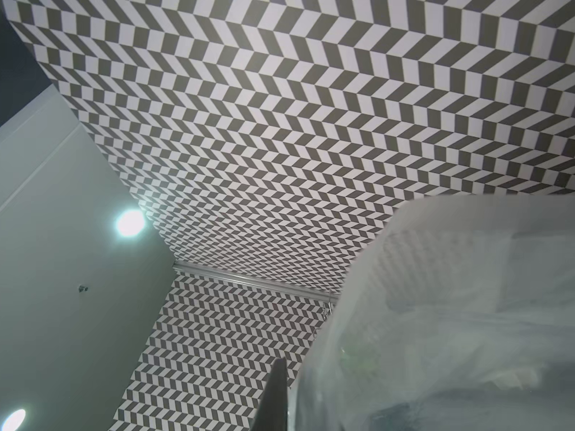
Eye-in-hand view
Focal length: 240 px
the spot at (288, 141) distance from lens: 41.3cm
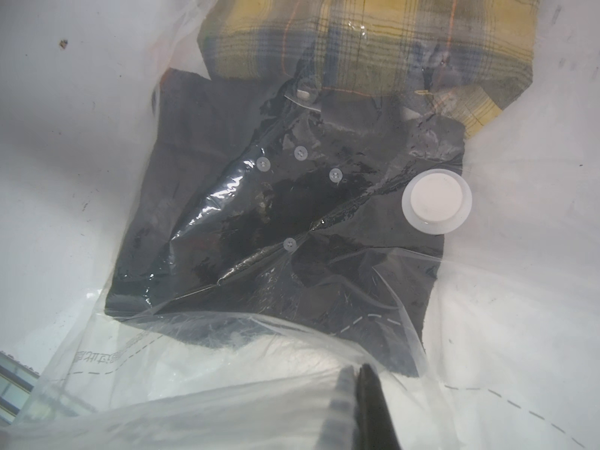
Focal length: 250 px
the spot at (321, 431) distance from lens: 6.4cm
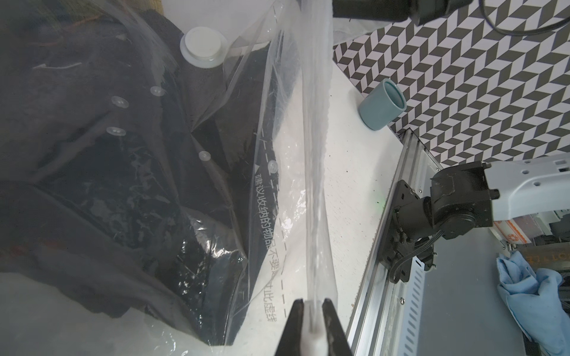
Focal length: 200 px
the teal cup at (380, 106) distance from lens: 41.5cm
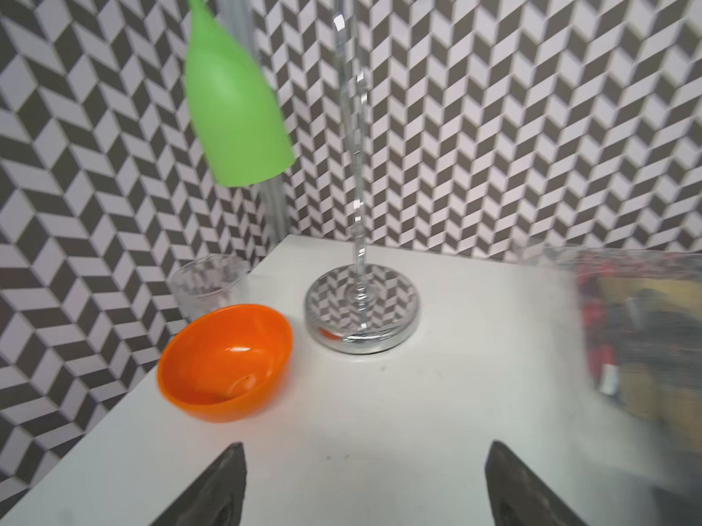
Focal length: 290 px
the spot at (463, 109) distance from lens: 42.7cm
